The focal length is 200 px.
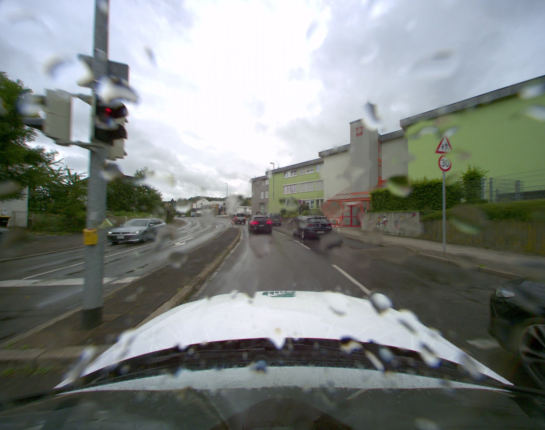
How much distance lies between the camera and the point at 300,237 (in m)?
13.3

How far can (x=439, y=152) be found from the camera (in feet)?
22.6

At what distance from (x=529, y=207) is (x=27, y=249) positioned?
2015 centimetres

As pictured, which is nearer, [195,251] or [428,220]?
[195,251]

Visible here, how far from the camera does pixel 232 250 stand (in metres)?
8.89

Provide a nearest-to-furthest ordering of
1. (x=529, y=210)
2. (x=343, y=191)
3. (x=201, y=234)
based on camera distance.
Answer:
(x=529, y=210) < (x=201, y=234) < (x=343, y=191)

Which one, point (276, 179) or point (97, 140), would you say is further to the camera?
point (276, 179)

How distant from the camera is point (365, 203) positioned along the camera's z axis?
21.1 metres

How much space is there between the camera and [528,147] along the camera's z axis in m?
15.3

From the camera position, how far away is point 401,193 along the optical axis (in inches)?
520

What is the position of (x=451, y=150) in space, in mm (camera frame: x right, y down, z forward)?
(6016, -2140, 7007)

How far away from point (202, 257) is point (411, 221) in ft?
36.6

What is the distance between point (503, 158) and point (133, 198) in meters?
40.2

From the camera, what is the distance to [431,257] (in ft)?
21.7

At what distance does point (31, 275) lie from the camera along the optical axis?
5.49m

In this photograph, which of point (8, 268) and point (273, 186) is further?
point (273, 186)

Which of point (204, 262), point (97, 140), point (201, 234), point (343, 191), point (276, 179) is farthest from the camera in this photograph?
point (276, 179)

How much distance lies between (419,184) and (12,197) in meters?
21.2

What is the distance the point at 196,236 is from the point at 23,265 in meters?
8.38

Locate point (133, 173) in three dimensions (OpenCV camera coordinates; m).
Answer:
(-20.62, -5.82, 29.50)

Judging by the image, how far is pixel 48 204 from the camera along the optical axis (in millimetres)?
30034

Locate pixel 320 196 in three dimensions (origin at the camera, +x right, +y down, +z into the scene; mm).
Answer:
(7620, -2997, 35123)

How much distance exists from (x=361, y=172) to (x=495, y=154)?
10282 mm
